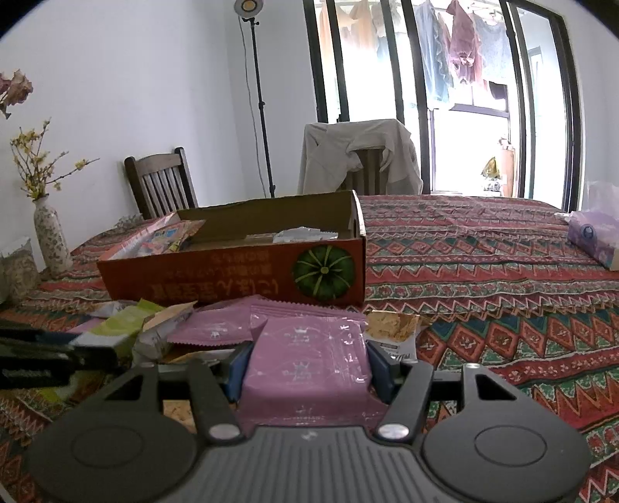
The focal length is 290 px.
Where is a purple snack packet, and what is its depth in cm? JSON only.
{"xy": [308, 374], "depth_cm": 10.7}
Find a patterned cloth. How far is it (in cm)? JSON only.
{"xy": [512, 299], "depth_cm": 25.2}
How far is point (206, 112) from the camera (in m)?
1.404
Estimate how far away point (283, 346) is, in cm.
12.5
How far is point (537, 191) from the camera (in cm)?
183.8
